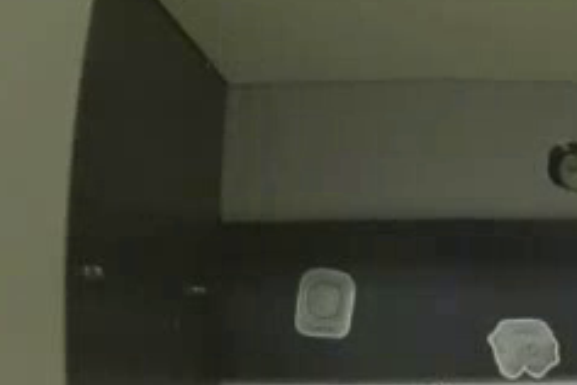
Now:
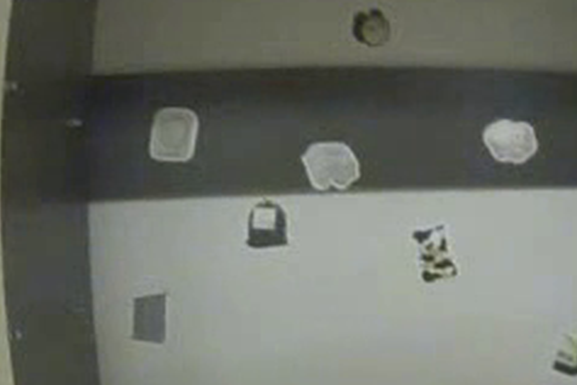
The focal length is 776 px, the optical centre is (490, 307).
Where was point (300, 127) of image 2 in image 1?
[484, 297]
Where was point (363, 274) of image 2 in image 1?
out of view
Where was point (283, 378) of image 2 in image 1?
out of view
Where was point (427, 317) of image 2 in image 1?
out of view
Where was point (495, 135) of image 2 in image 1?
out of view
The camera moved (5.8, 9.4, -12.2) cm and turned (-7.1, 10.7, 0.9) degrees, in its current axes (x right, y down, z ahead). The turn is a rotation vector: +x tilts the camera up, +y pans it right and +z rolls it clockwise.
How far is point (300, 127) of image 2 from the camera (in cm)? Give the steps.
In image 1: (484, 297)
Lens distortion: too large to triangulate
Depth ≈ 58.8 cm
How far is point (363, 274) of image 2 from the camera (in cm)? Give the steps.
In image 1: out of view, so can't triangulate
Depth ≈ 61.8 cm
